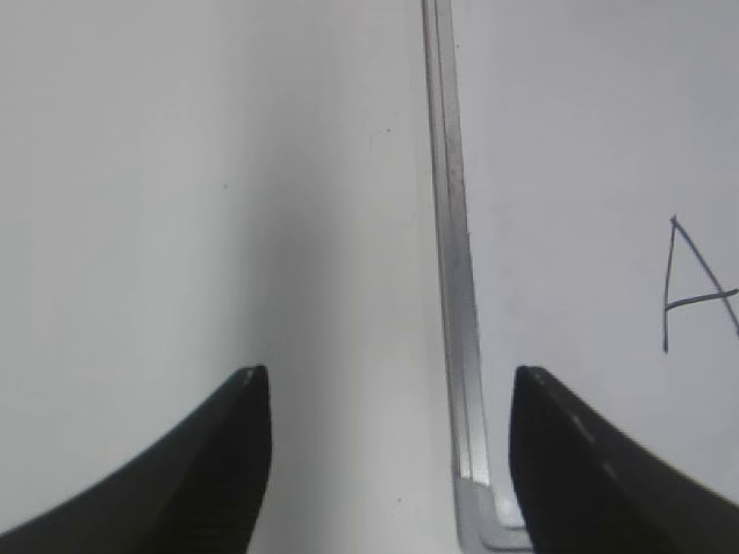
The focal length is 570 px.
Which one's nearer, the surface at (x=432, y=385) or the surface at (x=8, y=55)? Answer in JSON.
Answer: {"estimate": "surface at (x=432, y=385)"}
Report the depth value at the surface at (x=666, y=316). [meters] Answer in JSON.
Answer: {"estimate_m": 0.350}
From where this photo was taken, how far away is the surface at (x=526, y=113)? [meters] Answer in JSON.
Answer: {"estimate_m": 0.382}
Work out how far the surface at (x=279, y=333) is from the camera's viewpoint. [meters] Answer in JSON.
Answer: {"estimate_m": 0.361}
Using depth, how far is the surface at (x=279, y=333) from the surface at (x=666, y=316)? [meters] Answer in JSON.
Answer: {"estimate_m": 0.237}
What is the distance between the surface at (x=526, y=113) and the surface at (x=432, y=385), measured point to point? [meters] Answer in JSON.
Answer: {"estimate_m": 0.191}
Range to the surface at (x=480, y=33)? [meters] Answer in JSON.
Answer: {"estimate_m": 0.397}
